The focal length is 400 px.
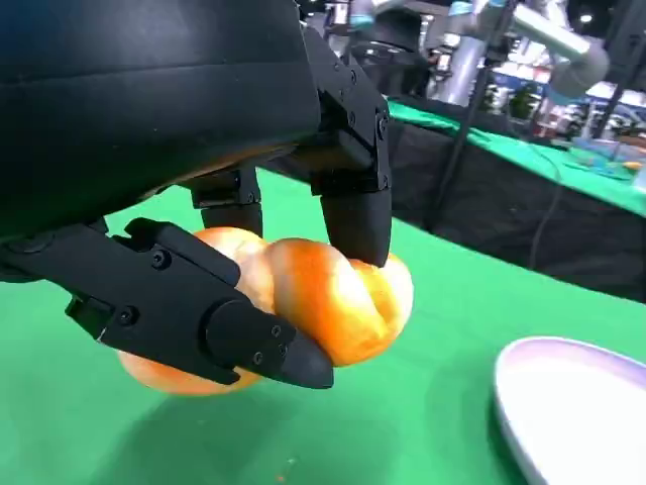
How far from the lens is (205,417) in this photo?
0.660 feet

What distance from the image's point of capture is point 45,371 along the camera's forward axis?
204 mm

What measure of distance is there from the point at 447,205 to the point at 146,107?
982 millimetres

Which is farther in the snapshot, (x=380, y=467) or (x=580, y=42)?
(x=580, y=42)

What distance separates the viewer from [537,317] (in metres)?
0.383

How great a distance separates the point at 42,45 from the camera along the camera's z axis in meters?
0.052

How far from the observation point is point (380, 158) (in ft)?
0.449

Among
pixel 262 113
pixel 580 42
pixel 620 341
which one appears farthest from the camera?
pixel 580 42

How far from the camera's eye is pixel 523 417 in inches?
9.56

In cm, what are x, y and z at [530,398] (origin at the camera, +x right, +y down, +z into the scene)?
(13.3, 10.2, 25.9)

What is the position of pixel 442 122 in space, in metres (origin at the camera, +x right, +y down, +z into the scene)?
(0.271, -0.289, 0.942)

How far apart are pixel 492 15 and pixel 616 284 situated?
3.366ft

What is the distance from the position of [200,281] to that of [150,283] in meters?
0.011

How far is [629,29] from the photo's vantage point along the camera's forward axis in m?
2.029

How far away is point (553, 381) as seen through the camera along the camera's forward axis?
0.280 metres

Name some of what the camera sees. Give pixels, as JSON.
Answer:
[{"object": "bread", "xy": [334, 297]}]

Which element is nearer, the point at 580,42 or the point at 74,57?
the point at 74,57

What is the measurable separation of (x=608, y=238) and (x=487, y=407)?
79.7 cm
